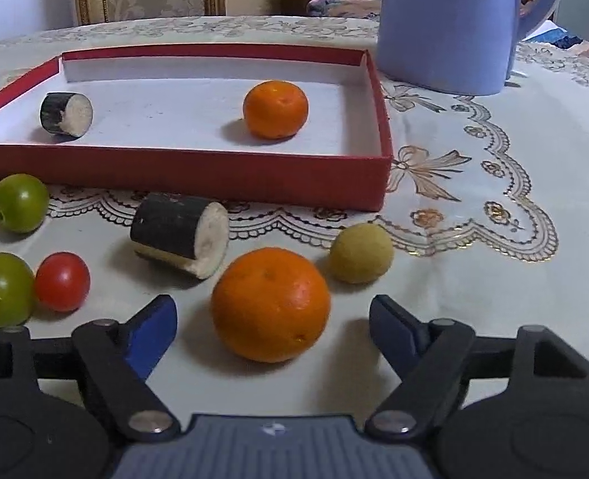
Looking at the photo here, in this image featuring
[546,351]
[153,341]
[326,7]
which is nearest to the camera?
[546,351]

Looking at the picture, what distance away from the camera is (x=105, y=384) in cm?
6.7

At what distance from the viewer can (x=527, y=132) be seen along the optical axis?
1.021ft

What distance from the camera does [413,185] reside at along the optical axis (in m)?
0.246

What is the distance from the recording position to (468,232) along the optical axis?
21.1 centimetres

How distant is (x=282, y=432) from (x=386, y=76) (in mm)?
405

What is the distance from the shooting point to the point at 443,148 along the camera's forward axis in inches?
11.04

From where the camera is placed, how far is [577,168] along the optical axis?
271 millimetres

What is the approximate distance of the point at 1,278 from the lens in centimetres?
14.2

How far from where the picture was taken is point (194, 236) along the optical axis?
6.52 inches

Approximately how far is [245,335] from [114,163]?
0.448 feet

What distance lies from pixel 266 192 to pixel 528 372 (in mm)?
171

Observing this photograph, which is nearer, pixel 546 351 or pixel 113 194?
pixel 546 351

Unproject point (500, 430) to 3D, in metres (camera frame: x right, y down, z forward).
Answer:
(0.032, 0.030, 0.053)

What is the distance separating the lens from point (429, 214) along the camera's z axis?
0.733 ft

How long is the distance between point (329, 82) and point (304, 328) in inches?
11.05

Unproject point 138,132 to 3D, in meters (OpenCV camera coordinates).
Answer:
(-0.117, -0.079, 0.289)

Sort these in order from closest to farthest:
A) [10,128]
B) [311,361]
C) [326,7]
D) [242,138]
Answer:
[311,361], [242,138], [10,128], [326,7]

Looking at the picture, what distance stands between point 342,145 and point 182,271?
5.89 inches

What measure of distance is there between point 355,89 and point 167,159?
20.8cm

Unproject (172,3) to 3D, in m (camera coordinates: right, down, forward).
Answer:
(-0.325, -0.630, 0.955)

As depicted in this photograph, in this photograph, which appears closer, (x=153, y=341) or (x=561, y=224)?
(x=153, y=341)

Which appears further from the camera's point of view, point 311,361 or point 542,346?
point 311,361
